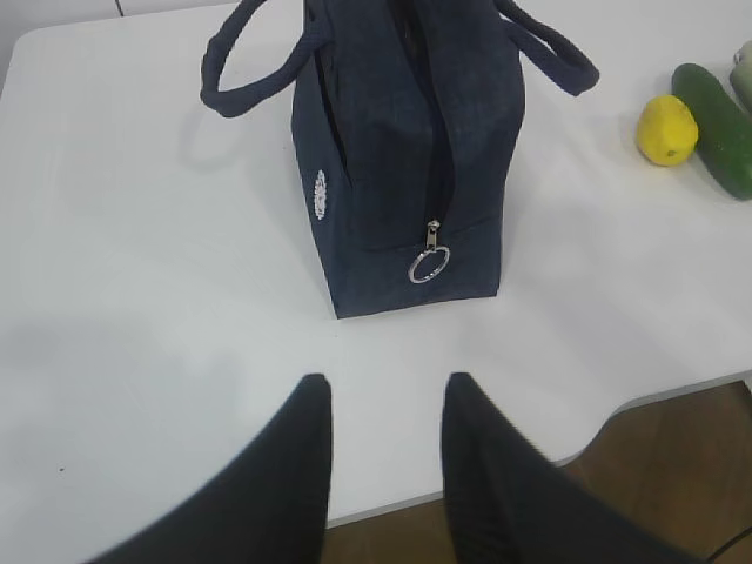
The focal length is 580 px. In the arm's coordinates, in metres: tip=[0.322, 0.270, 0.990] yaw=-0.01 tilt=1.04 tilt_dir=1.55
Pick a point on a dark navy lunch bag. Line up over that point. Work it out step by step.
Dark navy lunch bag: at (405, 154)
Going straight down, the gripper lands: below the picture
Offset right in the picture ≈ 0.012 m
Offset up in the picture ≈ 0.187 m
Picture right, in the arm's axes = (cos(yaw), sin(yaw)) = (cos(-0.01), sin(-0.01)) = (1.000, -0.010)
Picture up, in the arm's axes = (-sin(yaw), cos(yaw)) = (0.010, 1.000)
Move = offset right × picture right + offset up × picture up = 0.012 × (1.000, -0.010) + 0.187 × (0.010, 1.000) = (0.014, 0.187) m
Goal = tip + move = (0.322, 0.270) + (0.014, 0.187) = (0.336, 0.457) m
Length of the move = √(0.014² + 0.187²) = 0.188 m
Lined up already (within 0.02 m)? 0.188 ≥ 0.02, so no
